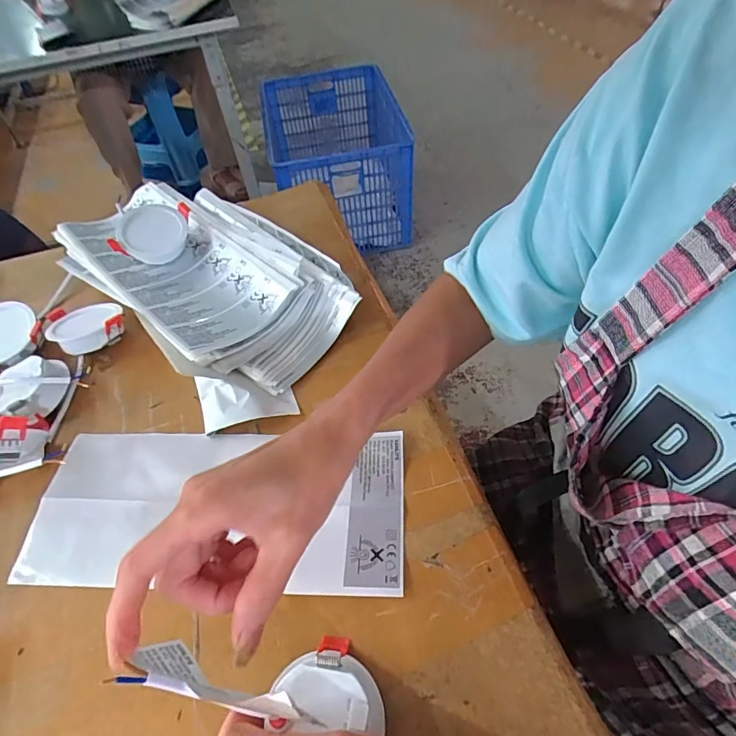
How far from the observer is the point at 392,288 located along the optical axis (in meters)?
1.679

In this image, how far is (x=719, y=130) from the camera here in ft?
0.629

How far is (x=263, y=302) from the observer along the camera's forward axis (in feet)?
1.511

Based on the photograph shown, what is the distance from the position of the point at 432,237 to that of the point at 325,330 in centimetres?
151.7

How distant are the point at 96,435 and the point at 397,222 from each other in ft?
5.056

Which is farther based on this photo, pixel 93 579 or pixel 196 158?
pixel 196 158

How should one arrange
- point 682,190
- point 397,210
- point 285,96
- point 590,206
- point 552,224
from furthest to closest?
point 285,96 → point 397,210 → point 552,224 → point 590,206 → point 682,190

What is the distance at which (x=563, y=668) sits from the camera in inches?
11.38

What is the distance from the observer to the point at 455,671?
292 mm

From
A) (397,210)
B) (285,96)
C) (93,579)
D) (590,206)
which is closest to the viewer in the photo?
(590,206)

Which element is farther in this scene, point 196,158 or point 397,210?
point 196,158

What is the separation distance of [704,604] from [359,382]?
0.674 feet

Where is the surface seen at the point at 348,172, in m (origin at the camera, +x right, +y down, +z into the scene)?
(-0.068, -0.662, 1.562)

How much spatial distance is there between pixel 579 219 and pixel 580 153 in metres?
0.034

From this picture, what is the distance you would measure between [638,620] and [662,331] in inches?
8.23

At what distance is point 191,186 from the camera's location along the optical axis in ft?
7.025

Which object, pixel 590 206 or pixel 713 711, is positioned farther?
pixel 713 711

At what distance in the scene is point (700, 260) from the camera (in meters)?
0.207

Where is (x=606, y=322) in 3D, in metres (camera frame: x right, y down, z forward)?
(0.131, -0.025, 0.254)

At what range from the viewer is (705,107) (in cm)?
19.3

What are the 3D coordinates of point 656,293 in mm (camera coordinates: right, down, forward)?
(142, -36, 226)

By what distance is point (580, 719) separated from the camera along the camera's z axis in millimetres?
274

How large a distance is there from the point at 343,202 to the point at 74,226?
1211 millimetres
